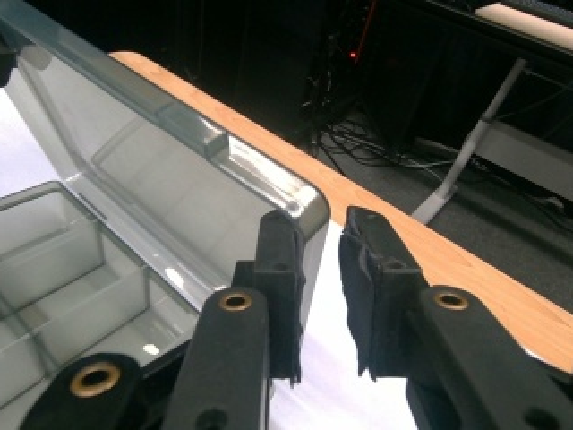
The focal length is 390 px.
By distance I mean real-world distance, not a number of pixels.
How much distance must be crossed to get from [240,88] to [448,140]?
1049 mm

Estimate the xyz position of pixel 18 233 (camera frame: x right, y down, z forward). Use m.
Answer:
(-0.172, 0.012, 0.250)

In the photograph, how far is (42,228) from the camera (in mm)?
262

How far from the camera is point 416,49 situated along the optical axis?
1.48 meters

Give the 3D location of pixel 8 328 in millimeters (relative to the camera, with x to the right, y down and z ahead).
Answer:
(-158, 65, 221)

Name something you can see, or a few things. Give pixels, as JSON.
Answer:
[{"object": "lid", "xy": [151, 171]}]

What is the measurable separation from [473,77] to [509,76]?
1.470ft

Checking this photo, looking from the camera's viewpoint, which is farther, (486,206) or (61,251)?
(486,206)

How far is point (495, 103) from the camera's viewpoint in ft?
4.35

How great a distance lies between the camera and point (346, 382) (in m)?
0.24

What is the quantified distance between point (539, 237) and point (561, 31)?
0.94 m

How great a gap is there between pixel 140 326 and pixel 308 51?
133.2 cm

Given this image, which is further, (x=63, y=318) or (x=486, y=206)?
(x=486, y=206)

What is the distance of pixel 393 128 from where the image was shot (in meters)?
1.64

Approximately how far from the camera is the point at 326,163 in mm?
1672

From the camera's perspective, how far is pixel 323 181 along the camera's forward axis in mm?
430

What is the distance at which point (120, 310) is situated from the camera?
22.5 cm

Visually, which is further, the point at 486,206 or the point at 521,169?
the point at 486,206
